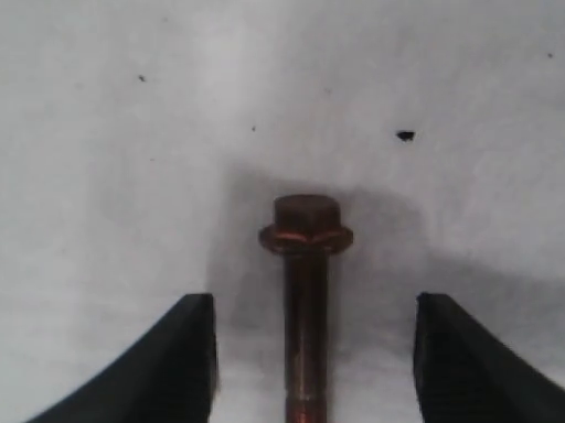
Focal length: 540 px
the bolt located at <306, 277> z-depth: 12.8 centimeters
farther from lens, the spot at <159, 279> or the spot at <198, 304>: The spot at <159, 279>
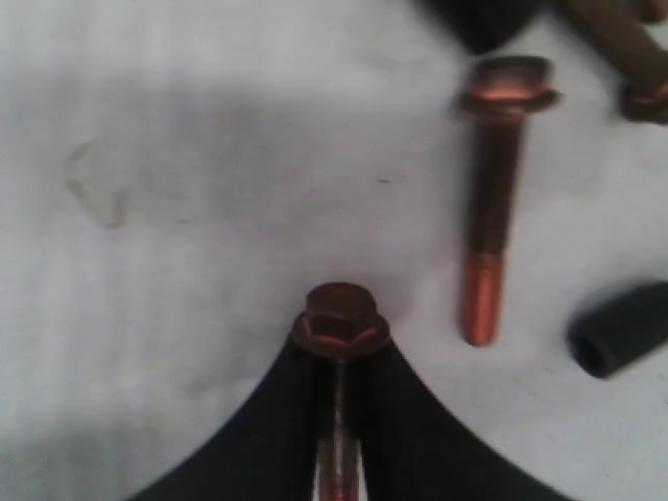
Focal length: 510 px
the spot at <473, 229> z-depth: 12.5 centimeters
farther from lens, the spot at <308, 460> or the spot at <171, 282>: The spot at <171, 282>
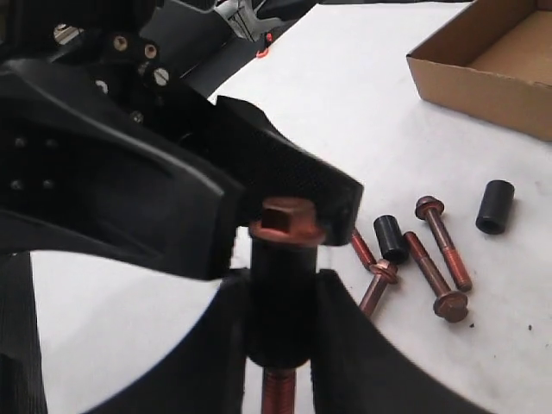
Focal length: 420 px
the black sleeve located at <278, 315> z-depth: 10.8 centimeters
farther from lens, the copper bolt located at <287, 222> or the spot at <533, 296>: The spot at <533, 296>
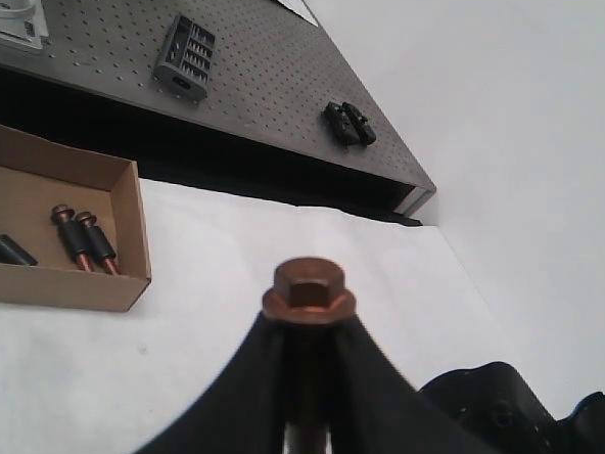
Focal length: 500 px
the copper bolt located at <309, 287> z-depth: 9.9 centimeters
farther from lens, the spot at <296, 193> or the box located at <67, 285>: The spot at <296, 193>
